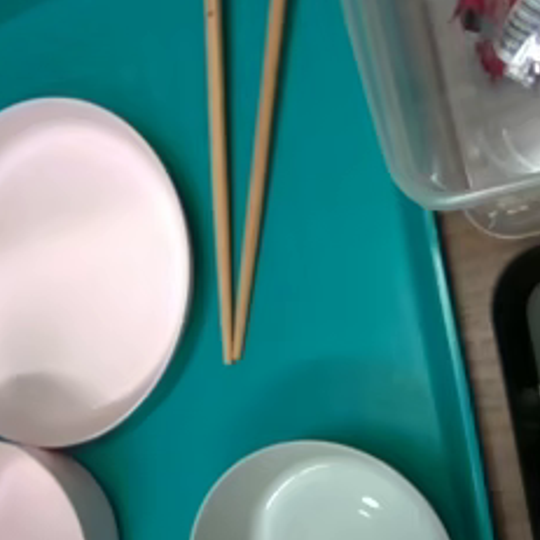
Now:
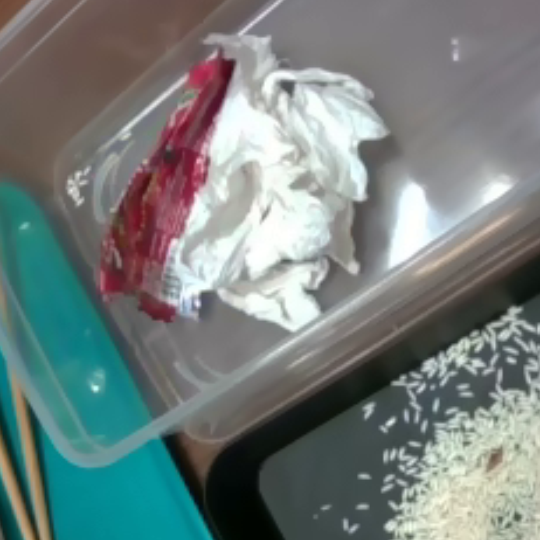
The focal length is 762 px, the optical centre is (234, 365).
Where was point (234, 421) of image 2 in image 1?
[525, 222]
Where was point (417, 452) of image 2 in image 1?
out of view
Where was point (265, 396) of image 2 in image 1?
out of view
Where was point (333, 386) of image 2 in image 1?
out of view
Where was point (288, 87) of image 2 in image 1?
out of view
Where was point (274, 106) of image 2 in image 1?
out of view
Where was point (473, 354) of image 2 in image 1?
out of view
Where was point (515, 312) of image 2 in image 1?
out of view
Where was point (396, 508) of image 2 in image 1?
out of view
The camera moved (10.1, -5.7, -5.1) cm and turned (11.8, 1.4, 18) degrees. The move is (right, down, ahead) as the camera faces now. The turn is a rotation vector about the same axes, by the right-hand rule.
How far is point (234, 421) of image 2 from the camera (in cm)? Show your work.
Same point in image 1: (525, 222)
Lens distortion: small
Corrected for the turn = (525, 222) rotated by (-11.8, -1.4, -18) degrees = (464, 302)
Disparity in x = 464 - 234 = 230 px
Pixels from centre = 464 - 234 = 230 px
Depth = (focal length * move right - pixels from centre * move ahead) / disparity = (762 * 10.1 - 230 * (-5.1)) / 230 = (7696.2 - (-1173)) / 230 = 8869.2 / 230 = 38.6 cm
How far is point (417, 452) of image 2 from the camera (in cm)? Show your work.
Same point in image 1: out of view, so can't triangulate
Depth by eye ≈ 34.7 cm
